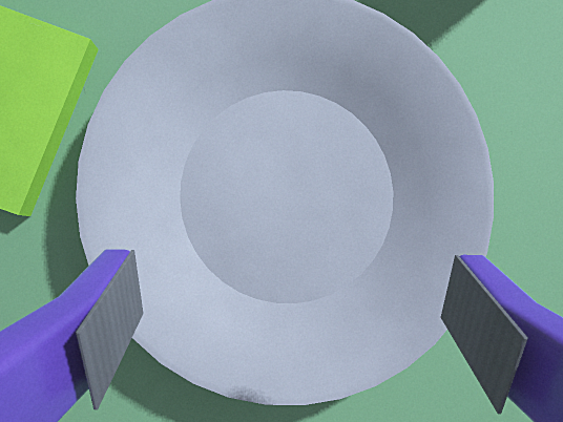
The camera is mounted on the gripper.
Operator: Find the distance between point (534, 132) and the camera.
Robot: ~20.1 centimeters
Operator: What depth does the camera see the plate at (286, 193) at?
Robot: ~18.4 centimeters
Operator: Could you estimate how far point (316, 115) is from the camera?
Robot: ~18.8 centimeters
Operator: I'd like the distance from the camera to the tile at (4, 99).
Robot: ~17.1 centimeters
